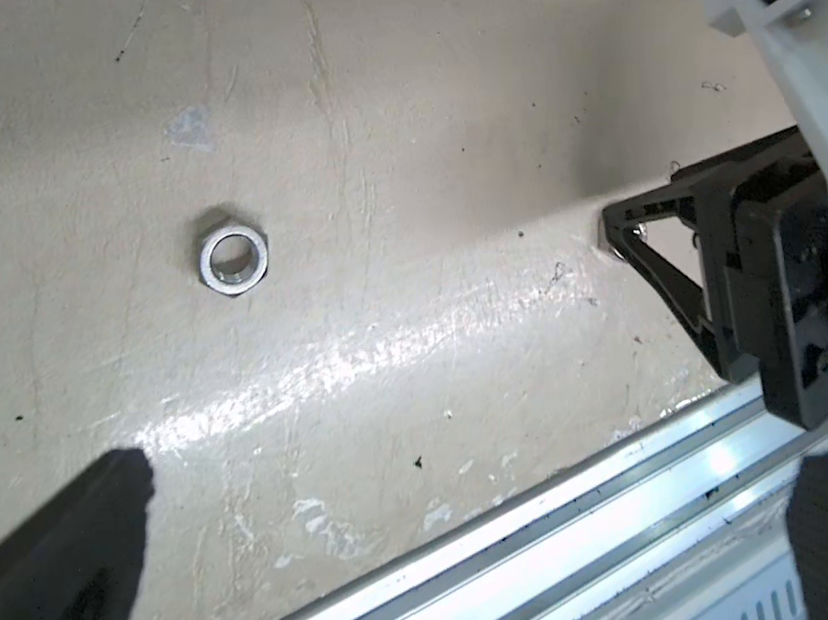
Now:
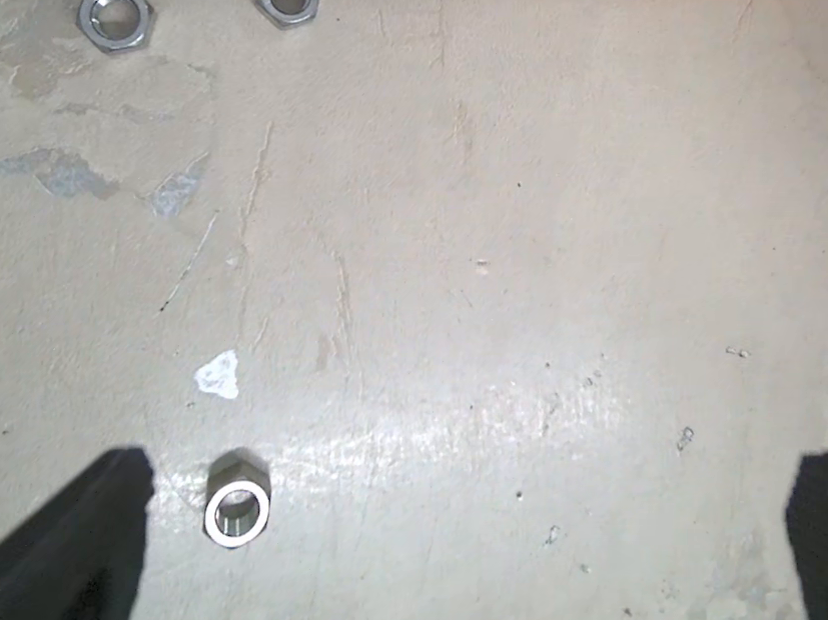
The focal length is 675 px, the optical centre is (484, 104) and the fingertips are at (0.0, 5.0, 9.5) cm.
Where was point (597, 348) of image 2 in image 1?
[579, 86]
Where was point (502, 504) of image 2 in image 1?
[505, 245]
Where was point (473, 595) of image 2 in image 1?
[488, 335]
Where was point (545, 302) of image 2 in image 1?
[523, 41]
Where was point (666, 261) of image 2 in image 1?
out of view
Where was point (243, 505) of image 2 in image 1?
[240, 256]
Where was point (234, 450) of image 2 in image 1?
[220, 205]
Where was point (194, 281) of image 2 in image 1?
[150, 28]
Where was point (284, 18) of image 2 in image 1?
out of view
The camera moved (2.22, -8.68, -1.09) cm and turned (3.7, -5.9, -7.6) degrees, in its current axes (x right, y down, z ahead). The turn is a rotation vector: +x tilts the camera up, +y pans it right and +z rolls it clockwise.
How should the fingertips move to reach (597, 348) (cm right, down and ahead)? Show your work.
In image 1: (579, 86)
Lens distortion: small, but non-square pixels can throw off triangulation
Depth ≈ 31.6 cm
Right of the camera ≈ 5.3 cm
Down from the camera ≈ 10.8 cm
Offset = (right, down, depth) - fingertips = (5.3, 10.8, 31.6) - (0.0, 5.0, 9.5) = (5.3, 5.8, 22.1) cm
Would closing now pinch that exact spot? no
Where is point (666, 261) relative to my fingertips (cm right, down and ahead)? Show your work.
In image 1: out of view, so can't triangulate
Depth ≈ 33.1 cm
Right of the camera ≈ 9.0 cm
Down from the camera ≈ 7.3 cm
Offset = (right, down, depth) - fingertips = (9.0, 7.3, 33.1) - (0.0, 5.0, 9.5) = (9.0, 2.3, 23.6) cm
Would closing now pinch that exact spot? no
